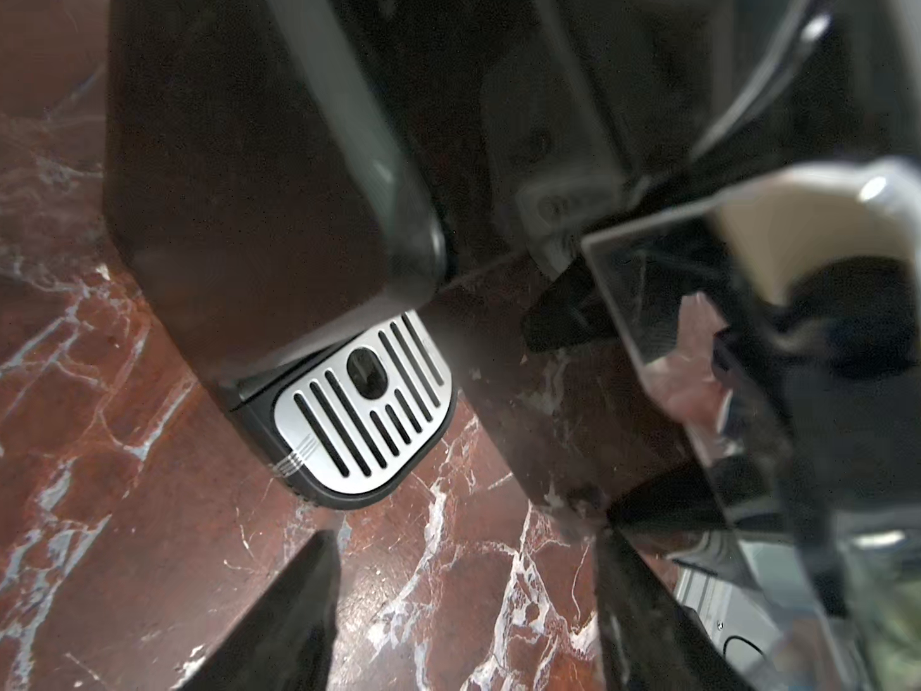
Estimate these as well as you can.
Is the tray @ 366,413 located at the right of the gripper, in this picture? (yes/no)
No.
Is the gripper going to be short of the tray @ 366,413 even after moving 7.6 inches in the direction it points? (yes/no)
No.
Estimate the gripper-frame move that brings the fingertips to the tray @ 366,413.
2.1 inches to the left, 2.4 inches down and 4.6 inches forward.
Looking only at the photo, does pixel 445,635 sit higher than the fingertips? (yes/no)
No.
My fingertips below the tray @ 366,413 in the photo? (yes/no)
Yes.
